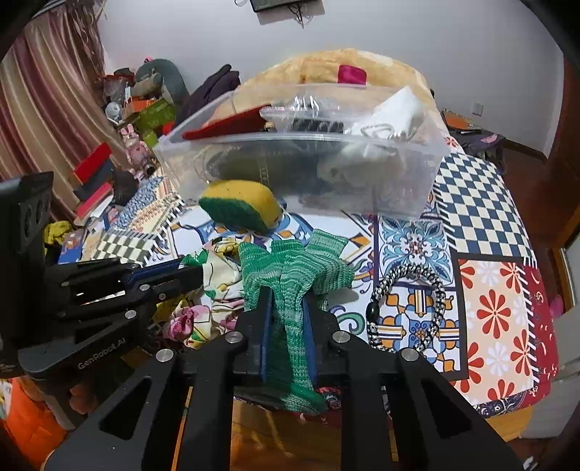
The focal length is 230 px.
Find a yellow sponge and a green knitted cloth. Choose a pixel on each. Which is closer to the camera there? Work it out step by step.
Yellow sponge: at (240, 203), depth: about 16.7 cm
Green knitted cloth: at (293, 269), depth: about 12.2 cm
Comparison: 12.2 < 16.7
Answer: green knitted cloth
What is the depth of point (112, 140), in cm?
126.6
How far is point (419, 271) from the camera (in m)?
0.135
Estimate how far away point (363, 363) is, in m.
0.063
